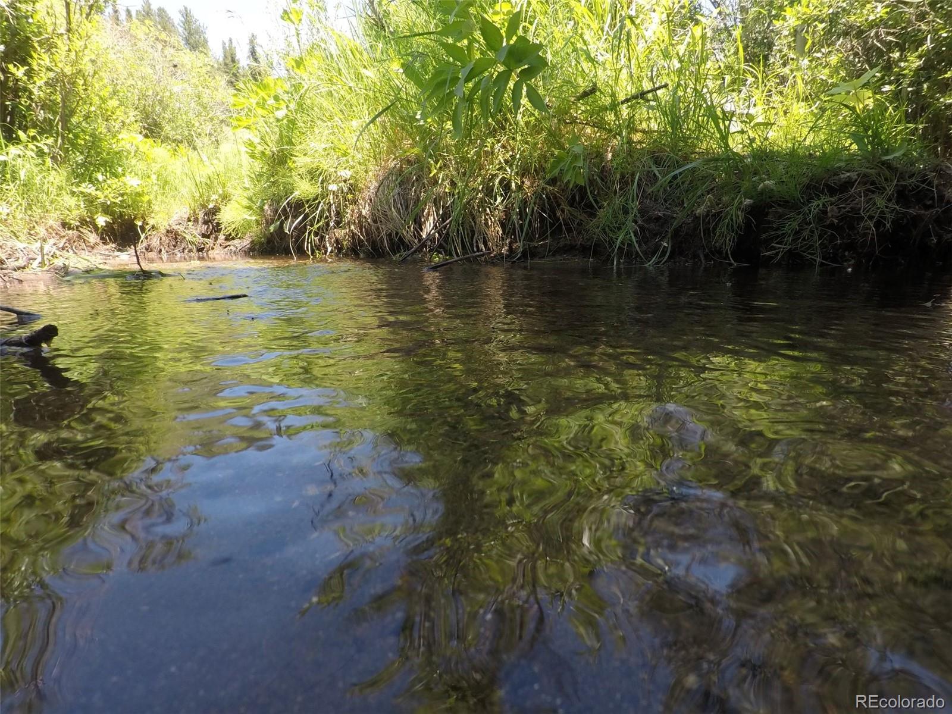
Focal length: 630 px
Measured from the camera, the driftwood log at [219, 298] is 2.304 metres away.
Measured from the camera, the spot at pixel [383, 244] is 3.956 metres away.
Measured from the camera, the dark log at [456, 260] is 3.159 metres away.
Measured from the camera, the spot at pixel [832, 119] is 2.857 metres away.
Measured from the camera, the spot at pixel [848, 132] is 2.781 metres away.
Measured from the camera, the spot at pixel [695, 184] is 2.893 metres away.
